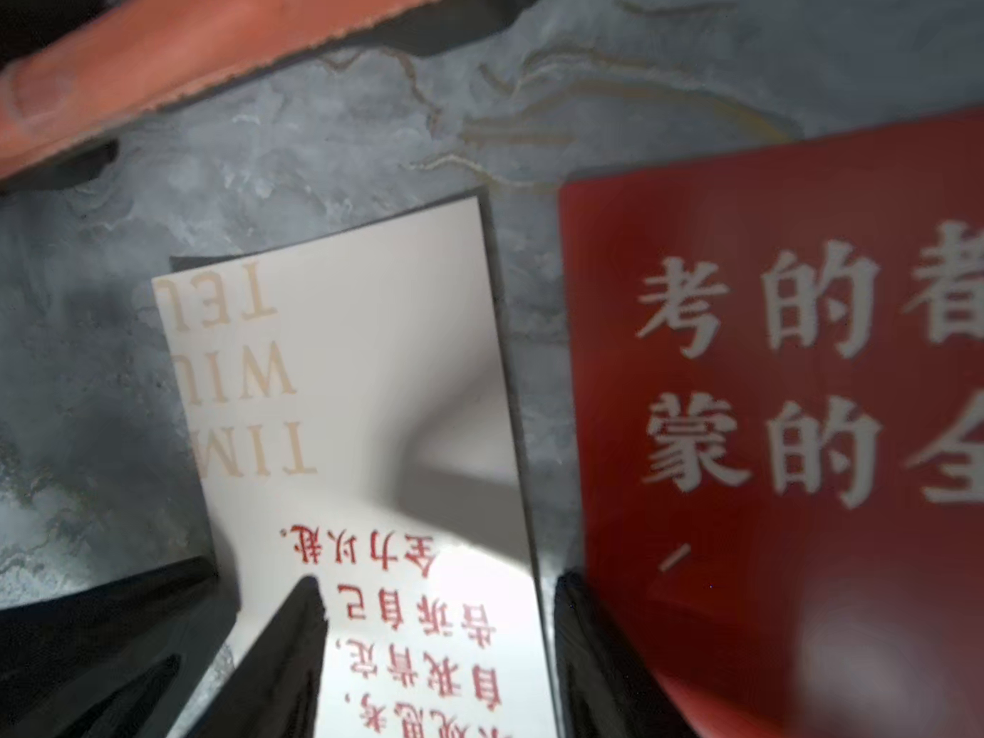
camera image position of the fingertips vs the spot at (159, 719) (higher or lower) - higher
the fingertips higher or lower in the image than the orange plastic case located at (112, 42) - lower
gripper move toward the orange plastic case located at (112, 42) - 5.3 cm to the left, 9.3 cm up, 2.3 cm forward
